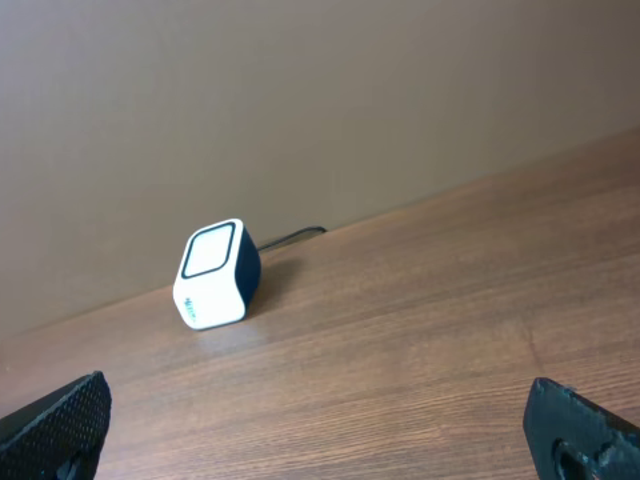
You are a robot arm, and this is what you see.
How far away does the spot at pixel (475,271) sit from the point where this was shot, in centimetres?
42.2
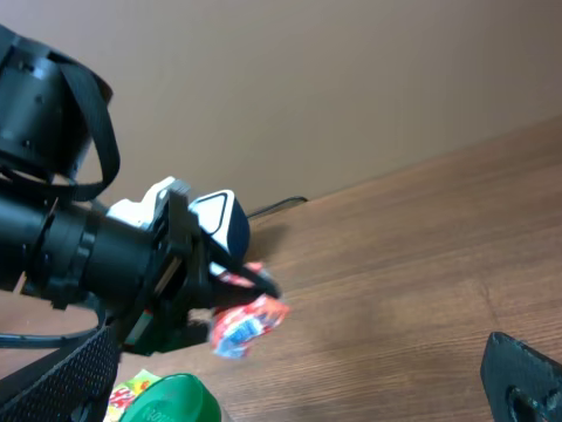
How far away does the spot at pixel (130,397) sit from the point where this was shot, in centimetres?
39.9
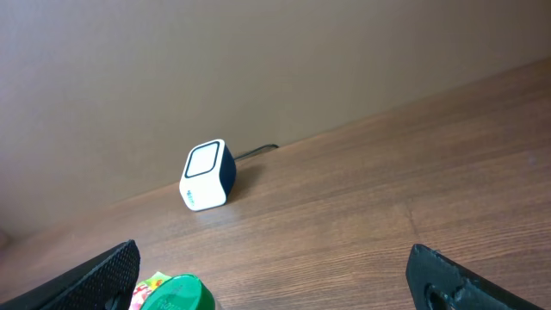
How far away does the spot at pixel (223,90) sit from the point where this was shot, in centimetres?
59.4
